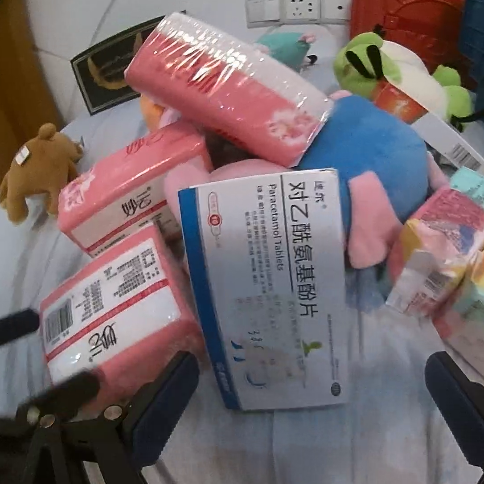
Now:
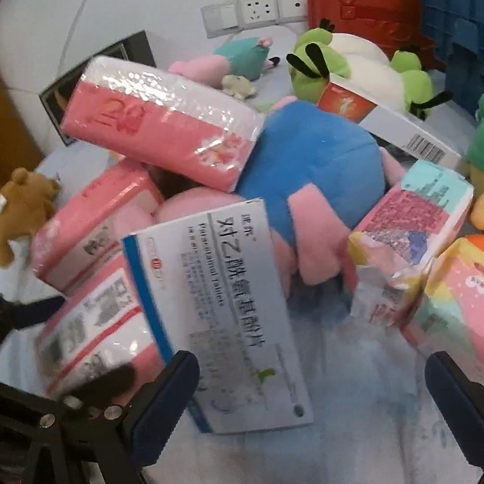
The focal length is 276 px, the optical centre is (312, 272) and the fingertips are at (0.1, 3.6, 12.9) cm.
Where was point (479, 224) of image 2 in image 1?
out of view
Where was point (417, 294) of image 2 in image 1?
[458, 284]
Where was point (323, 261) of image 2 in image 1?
[373, 246]
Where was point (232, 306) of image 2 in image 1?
[291, 271]
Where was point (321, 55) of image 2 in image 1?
[379, 58]
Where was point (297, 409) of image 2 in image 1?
[333, 388]
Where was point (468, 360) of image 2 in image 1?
out of view
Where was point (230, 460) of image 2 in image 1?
[255, 439]
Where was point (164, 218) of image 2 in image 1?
[227, 178]
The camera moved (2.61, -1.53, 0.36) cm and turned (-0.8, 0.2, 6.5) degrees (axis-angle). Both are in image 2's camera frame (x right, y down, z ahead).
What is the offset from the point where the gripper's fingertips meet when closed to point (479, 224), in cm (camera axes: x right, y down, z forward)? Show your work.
Match in image 1: out of view, so can't triangulate
Depth ≈ 13.9 cm
Right of the camera ≈ 9.8 cm
Down from the camera ≈ -2.8 cm
Offset = (right, down, depth) - fingertips = (9.8, -2.8, 13.9) - (0.1, 3.6, 12.9) = (9.7, -6.4, 1.0) cm
Between the fingers? no
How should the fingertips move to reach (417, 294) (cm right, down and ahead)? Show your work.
Match in image 1: (458, 284)
Lens distortion: too large to triangulate
Depth ≈ 12.6 cm
Right of the camera ≈ 5.0 cm
Down from the camera ≈ 1.1 cm
Offset = (right, down, depth) - fingertips = (5.0, 1.1, 12.6) - (0.1, 3.6, 12.9) = (4.9, -2.5, -0.3) cm
Between the fingers? no
